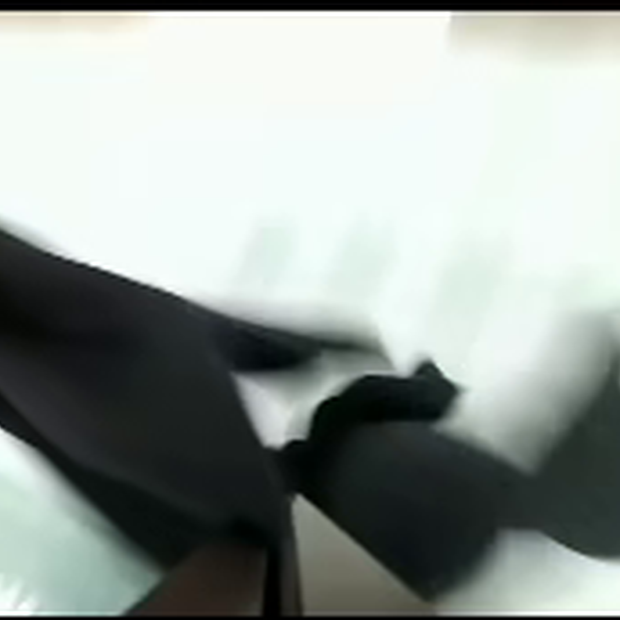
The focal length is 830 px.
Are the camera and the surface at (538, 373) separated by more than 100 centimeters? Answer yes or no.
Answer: no
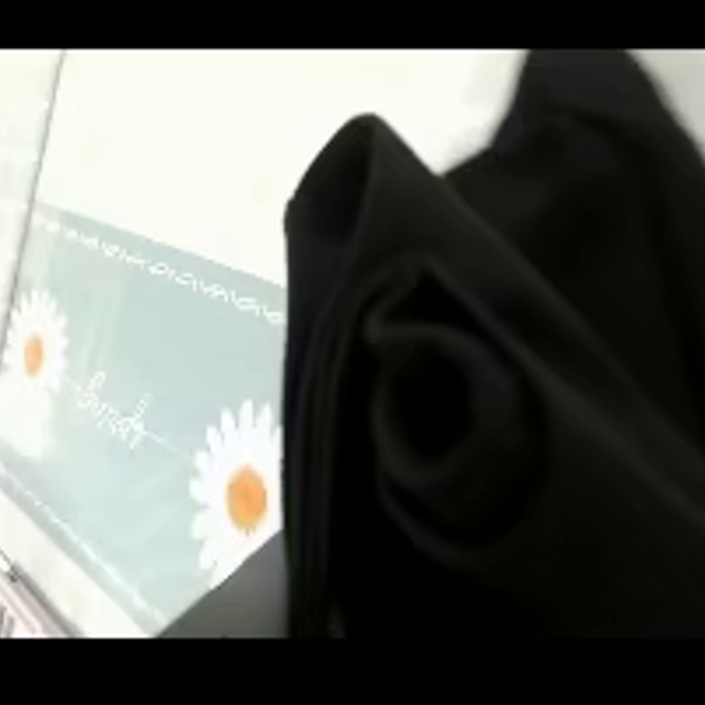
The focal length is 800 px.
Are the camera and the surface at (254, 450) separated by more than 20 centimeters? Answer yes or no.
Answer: yes
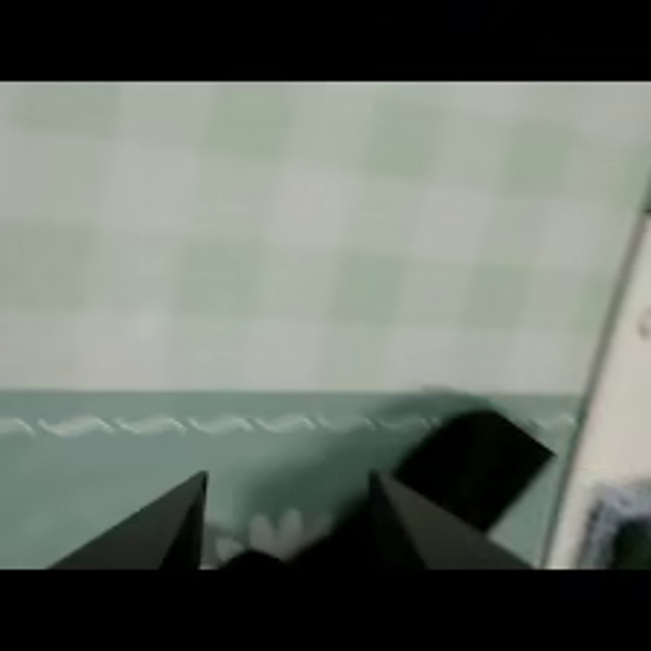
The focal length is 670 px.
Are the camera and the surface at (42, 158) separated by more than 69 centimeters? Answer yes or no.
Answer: no
